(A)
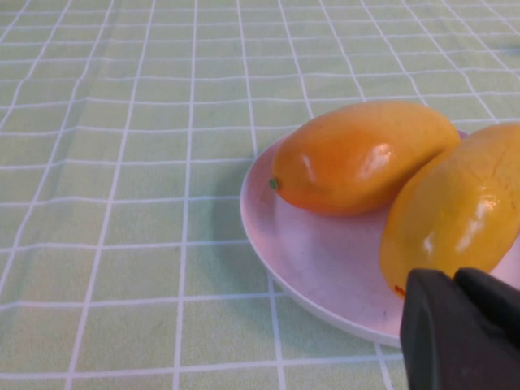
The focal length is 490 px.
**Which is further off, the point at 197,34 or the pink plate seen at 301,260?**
I think the point at 197,34.

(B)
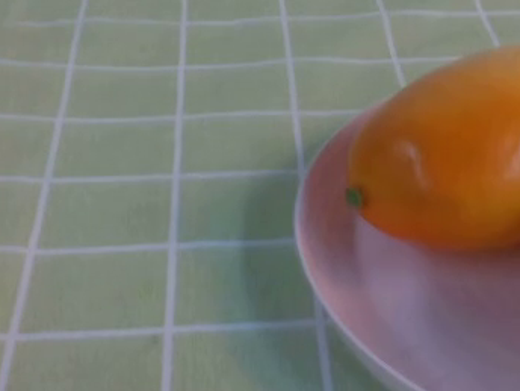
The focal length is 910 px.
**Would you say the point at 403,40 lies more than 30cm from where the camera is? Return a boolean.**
True

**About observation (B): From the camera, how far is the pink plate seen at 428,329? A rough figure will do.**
About 29cm.

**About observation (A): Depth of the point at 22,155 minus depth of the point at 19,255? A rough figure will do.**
7cm behind.

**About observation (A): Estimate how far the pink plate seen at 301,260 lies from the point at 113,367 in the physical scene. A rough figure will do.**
The distance is about 11cm.

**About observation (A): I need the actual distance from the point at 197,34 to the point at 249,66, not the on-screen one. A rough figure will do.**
It's about 9cm.

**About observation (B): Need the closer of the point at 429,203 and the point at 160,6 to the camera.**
The point at 429,203 is nearer the lens.

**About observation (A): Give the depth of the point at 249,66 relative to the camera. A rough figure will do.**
Estimated at 46cm.

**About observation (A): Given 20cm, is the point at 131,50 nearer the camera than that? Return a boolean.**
False

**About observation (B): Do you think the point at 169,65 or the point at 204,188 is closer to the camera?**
The point at 204,188 is nearer.

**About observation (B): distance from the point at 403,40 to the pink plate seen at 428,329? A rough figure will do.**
Close to 19cm.

